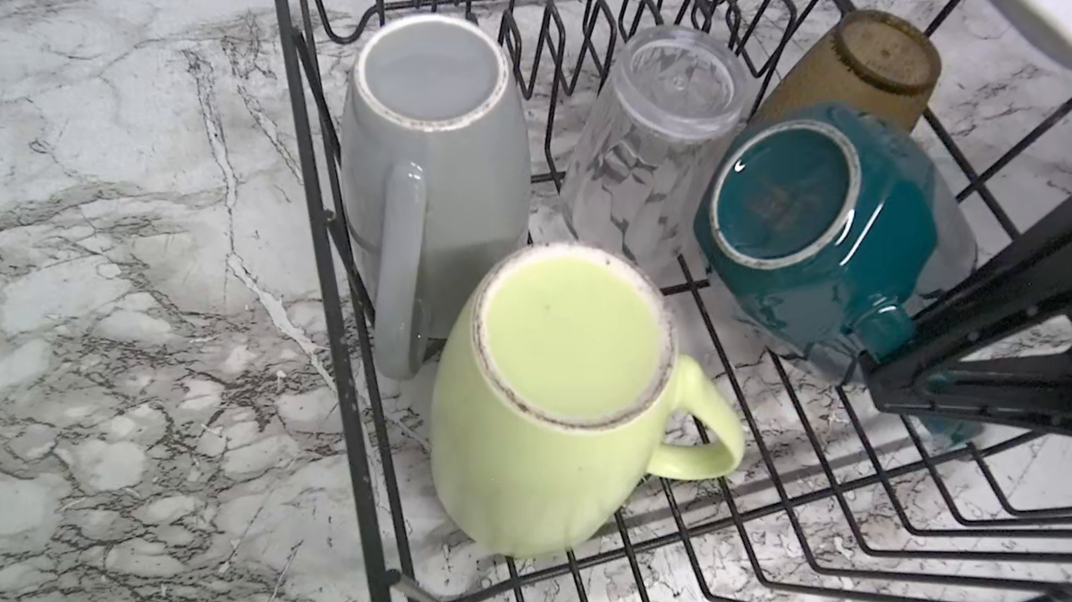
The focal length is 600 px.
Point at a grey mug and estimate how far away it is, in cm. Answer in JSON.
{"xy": [436, 136], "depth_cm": 19.6}
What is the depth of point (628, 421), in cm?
15.7
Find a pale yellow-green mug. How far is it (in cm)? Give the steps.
Pixel: (561, 385)
Opposite edges: (497, 265), (613, 511)
Span in pixels = √((613 − 497)² + (511 − 265)²) = 272 px
Physical span ≈ 7.7 cm
Distance from the camera = focal length × physical span / span in pixels = 600 × 7.7 / 272 = 17.0 cm
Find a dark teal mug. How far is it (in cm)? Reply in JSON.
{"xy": [818, 232], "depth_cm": 18.8}
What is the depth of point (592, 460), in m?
0.16
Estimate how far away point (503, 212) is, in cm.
22.6
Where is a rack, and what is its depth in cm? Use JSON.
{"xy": [865, 553], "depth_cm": 27.0}
